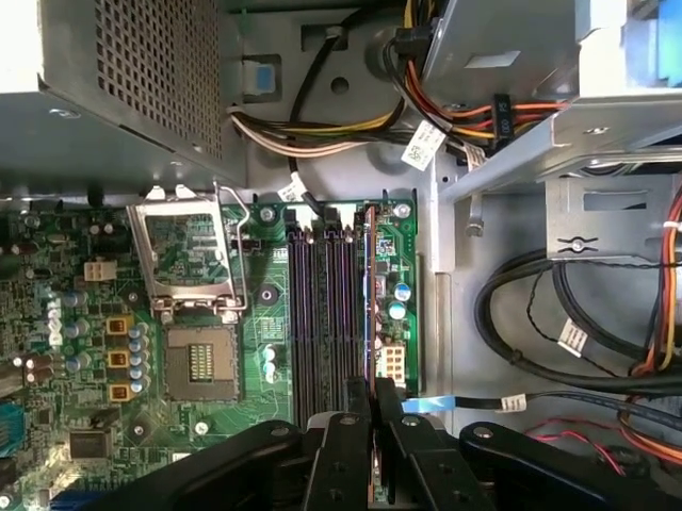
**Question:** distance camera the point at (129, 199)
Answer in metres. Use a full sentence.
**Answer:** Relative to the camera, the point at (129, 199) sits at a depth of 0.239 metres.

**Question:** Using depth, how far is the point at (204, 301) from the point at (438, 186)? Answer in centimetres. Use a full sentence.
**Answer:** The real-world distance between the point at (204, 301) and the point at (438, 186) is approximately 14.0 centimetres.

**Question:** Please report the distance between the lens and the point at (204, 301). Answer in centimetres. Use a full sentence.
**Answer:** In this image, the depth of the point at (204, 301) is roughly 22.4 centimetres.

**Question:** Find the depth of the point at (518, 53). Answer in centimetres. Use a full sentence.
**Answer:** The camera sees the point at (518, 53) at a depth of 15.8 centimetres.

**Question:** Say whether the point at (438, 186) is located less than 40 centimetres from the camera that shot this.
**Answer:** yes

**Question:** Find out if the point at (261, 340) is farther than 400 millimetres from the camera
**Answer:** no

